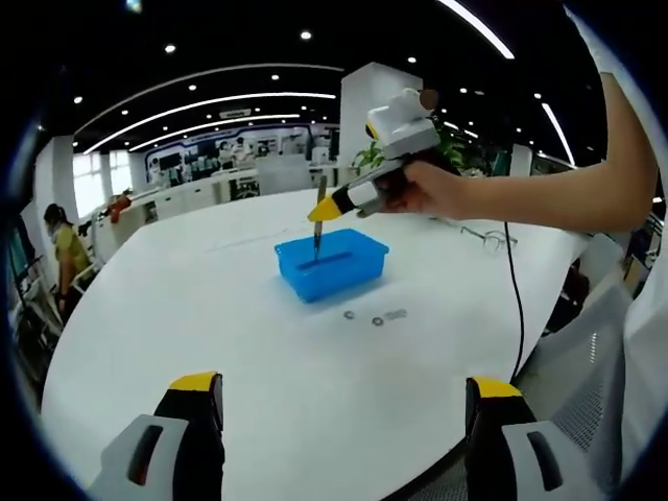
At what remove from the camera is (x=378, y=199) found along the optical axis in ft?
0.76

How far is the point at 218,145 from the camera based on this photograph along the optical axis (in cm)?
393.2

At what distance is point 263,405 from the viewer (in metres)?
0.18

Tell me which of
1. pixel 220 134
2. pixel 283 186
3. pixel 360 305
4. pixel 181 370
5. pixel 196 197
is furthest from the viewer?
pixel 220 134

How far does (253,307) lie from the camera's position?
0.31m

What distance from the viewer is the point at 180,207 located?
1.96 meters

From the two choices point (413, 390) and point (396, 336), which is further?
point (396, 336)

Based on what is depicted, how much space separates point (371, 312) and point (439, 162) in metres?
0.22

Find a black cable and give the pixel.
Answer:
[517, 293]

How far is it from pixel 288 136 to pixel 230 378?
5558 mm

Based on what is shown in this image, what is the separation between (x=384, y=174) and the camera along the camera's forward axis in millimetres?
217

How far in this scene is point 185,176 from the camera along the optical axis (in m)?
3.81

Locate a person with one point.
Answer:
[63,252]

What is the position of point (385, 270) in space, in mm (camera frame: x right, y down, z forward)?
(77, 2, 410)

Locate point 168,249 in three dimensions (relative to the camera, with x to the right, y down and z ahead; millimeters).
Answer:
(-513, -58, 486)

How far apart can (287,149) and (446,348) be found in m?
3.56

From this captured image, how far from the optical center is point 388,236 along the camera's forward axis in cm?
56.1

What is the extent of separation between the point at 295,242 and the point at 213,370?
0.26 meters

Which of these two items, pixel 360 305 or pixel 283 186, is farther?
pixel 283 186
